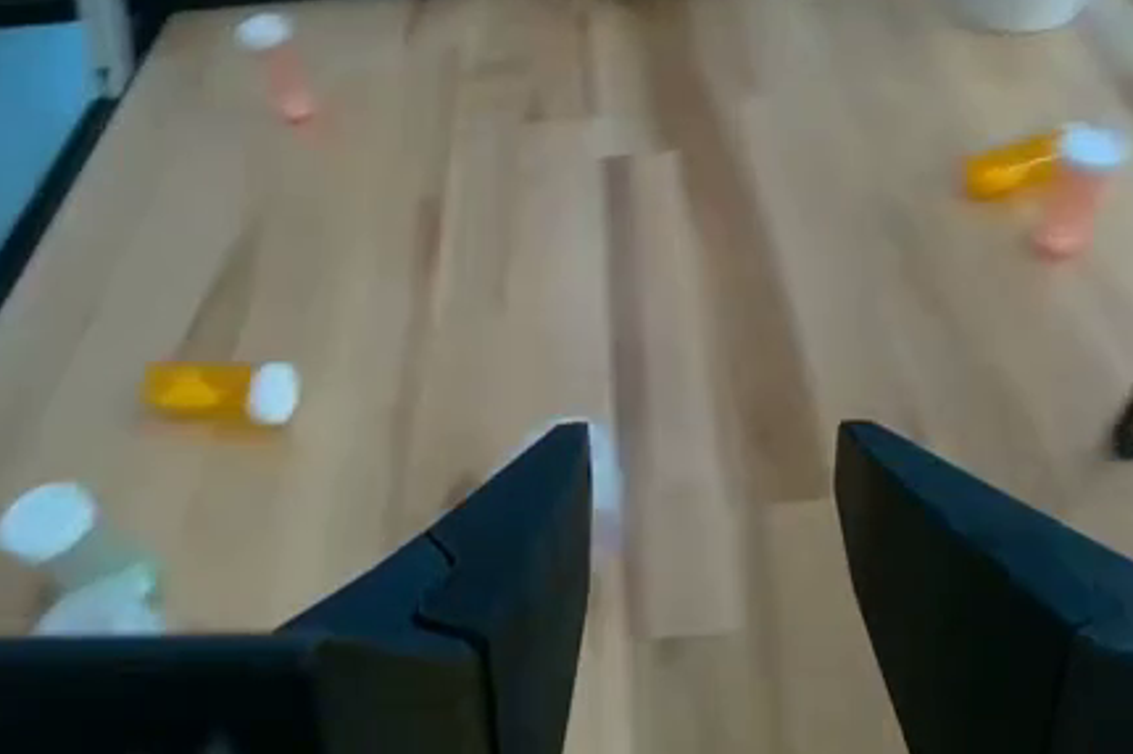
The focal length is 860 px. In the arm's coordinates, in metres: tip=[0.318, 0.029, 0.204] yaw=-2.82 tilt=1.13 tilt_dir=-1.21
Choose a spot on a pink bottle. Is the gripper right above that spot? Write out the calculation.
Pink bottle: pixel (1063, 225)
Going straight down, the gripper lands: below the picture
Gap right in the picture ≈ 0.178 m
Gap up in the picture ≈ 0.256 m
Picture right, in the arm's axes = (cos(yaw), sin(yaw)) = (cos(-2.82), sin(-2.82)) = (-0.949, -0.316)
Picture up, in the arm's axes = (-sin(yaw), cos(yaw)) = (0.316, -0.949)
Move = gap right * picture right + gap up * picture up = 0.178 * (-0.949, -0.316) + 0.256 * (0.316, -0.949) = (-0.088, -0.299) m
Target = tip + move = (0.318, 0.029) + (-0.088, -0.299) = (0.230, -0.270) m
Length of the move = sqrt((-0.088)^2 + (-0.299)^2) = 0.312 m
Lined up (within 0.02 m)? 0.312 >= 0.02, so no
